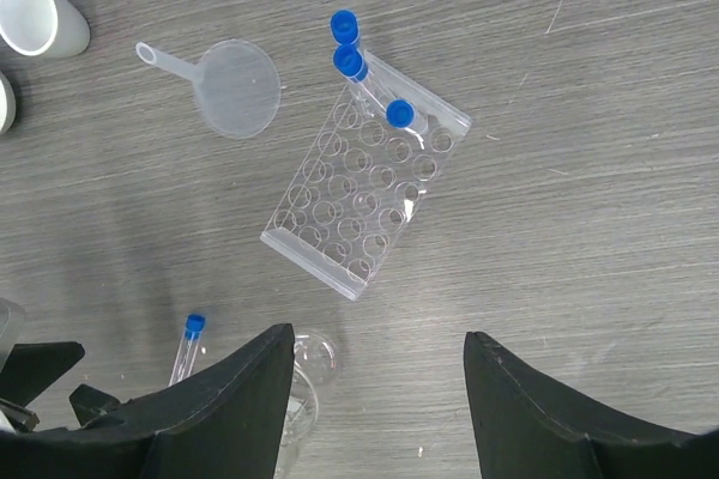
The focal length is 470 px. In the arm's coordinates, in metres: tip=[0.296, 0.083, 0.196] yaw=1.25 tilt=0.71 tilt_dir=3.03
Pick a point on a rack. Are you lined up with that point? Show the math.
Rack: at (363, 191)
Spot straight below the gripper: (427, 266)
Error right in the image ~ -0.044 m
Error up in the image ~ 0.051 m
Image right, in the arm's axes = (cos(yaw), sin(yaw)) = (cos(1.25), sin(1.25)) = (0.315, 0.949)
Image up, in the arm's axes = (-sin(yaw), cos(yaw)) = (-0.949, 0.315)
Move = error right * image right + error up * image up = -0.044 * (0.315, 0.949) + 0.051 * (-0.949, 0.315) = (-0.062, -0.026) m
Target = tip + move = (0.296, 0.083) + (-0.062, -0.026) = (0.234, 0.057) m
Distance to move = sqrt((-0.062)**2 + (-0.026)**2) = 0.067 m
Lined up (within 0.02 m)? 0.067 >= 0.02, so no
